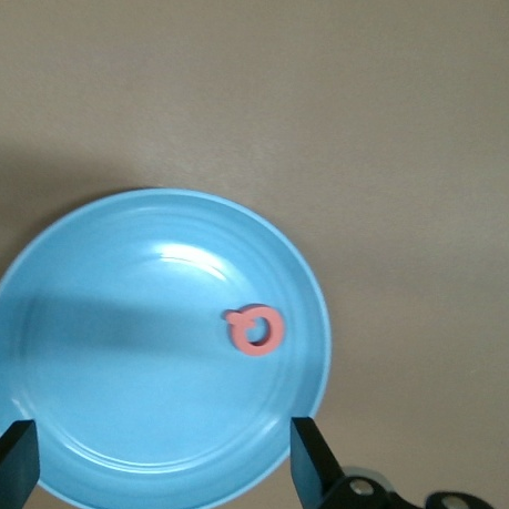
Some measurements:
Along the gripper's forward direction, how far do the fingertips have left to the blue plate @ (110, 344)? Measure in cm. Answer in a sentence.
Depth-wise, along the approach, the blue plate lies in front of the fingers by 8.8 cm.
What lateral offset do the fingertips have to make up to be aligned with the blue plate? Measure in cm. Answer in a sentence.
Laterally, the blue plate lies away from the gripper tips by 3.7 cm left.
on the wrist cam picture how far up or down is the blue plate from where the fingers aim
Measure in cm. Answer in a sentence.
To bring the jaws onto the blue plate vertically in the wrist view, the gripper should travel 0.5 cm up.
